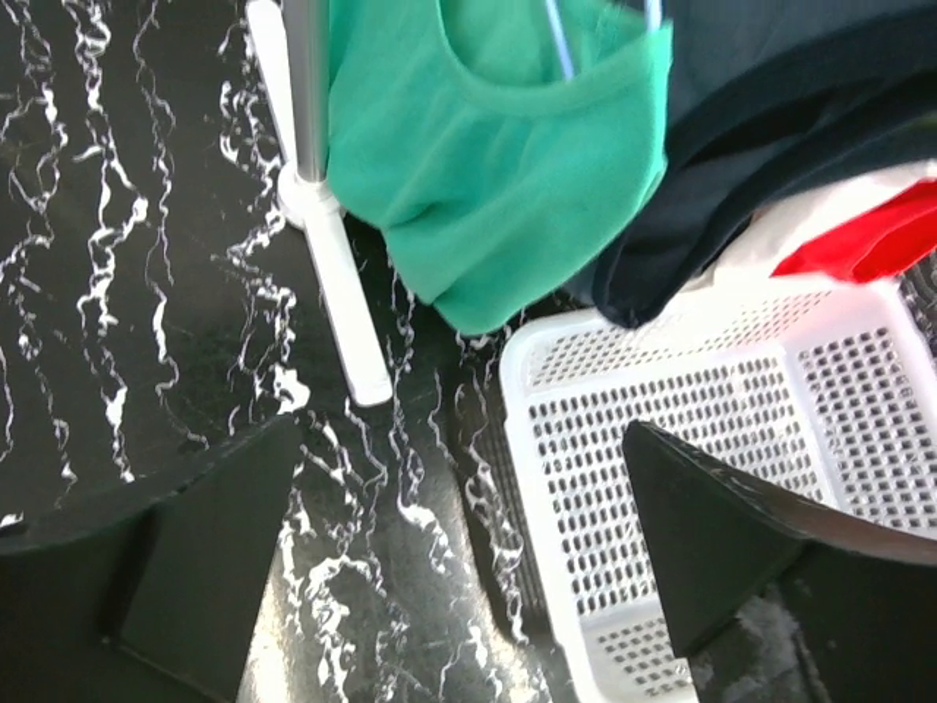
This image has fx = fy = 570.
How far past the fingertips, in the pointing direction, is the red garment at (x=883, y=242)? No need to be exact.
23 centimeters.

Should the end effector go left or right so it's aligned with the red garment?
Right.

